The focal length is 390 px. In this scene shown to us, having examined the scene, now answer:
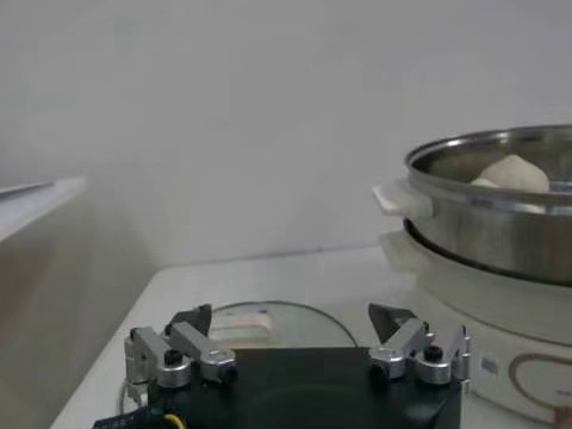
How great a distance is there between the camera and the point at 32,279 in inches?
30.17

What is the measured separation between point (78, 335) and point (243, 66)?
64.8 centimetres

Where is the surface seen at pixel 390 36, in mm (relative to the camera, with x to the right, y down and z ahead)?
(167, -285, 635)

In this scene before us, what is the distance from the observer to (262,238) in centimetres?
74.8

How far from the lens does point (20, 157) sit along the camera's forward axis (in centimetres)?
68.9

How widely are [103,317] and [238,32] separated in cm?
61.7

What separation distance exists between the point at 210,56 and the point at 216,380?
0.595 m

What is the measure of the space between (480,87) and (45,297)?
911mm

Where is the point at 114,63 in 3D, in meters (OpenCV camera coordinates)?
(-0.286, -0.251, 0.642)

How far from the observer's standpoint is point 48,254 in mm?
750

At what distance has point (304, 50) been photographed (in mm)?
640

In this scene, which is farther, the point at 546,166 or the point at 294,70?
the point at 294,70

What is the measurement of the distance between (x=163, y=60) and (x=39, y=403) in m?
0.815

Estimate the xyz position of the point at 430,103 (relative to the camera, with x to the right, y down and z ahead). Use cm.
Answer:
(24.4, -18.8, 67.0)

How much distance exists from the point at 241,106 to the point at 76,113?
28.8cm

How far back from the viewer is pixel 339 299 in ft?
1.938

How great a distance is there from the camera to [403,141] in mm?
692

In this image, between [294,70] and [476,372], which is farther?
[294,70]

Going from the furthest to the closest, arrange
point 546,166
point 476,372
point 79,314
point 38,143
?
point 79,314 > point 38,143 > point 546,166 > point 476,372

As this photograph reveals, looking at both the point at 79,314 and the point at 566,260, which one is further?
the point at 79,314

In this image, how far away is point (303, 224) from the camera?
740 millimetres

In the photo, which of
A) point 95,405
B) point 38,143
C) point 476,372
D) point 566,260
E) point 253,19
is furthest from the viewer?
point 38,143

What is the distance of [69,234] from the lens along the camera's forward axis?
29.03 inches
